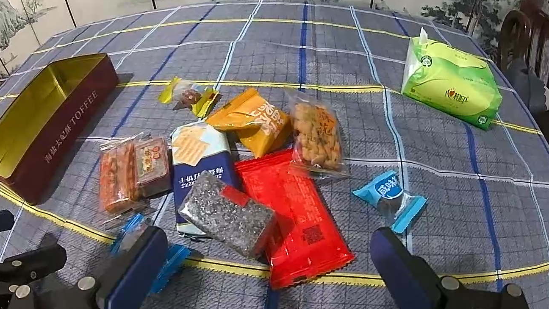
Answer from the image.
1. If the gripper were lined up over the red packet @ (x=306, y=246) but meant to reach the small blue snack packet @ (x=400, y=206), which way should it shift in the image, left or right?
Right.
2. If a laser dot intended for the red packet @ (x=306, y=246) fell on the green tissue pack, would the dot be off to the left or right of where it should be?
Right.
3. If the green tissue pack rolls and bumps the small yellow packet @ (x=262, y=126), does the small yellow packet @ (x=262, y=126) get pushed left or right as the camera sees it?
Left.
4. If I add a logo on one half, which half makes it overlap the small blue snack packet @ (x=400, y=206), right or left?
Right.
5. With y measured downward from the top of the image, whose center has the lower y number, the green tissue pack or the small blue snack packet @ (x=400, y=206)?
The green tissue pack.
